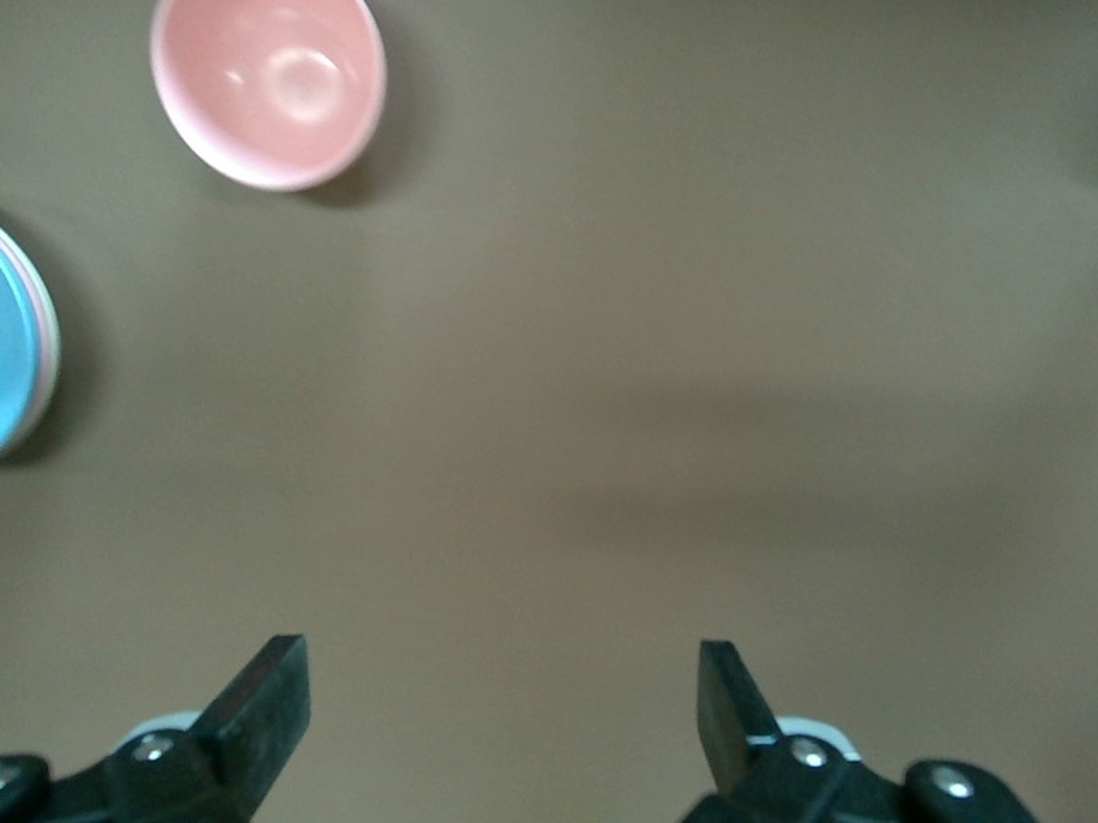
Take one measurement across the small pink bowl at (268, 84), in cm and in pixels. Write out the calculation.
True span ≈ 13.7 cm
Edge pixels: (160, 95), (383, 95)
Span in the image = 383 - 160 = 223 px
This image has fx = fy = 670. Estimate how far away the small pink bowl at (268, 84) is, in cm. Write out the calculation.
Distance = focal length · true span / span in the image = 670 · 13.7 / 223 = 41.2 cm
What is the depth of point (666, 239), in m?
0.456
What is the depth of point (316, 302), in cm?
47.2
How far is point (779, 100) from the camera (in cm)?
43.9
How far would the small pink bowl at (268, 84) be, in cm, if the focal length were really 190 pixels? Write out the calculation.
Distance = focal length · true span / span in the image = 190 · 13.7 / 223 = 11.7 cm
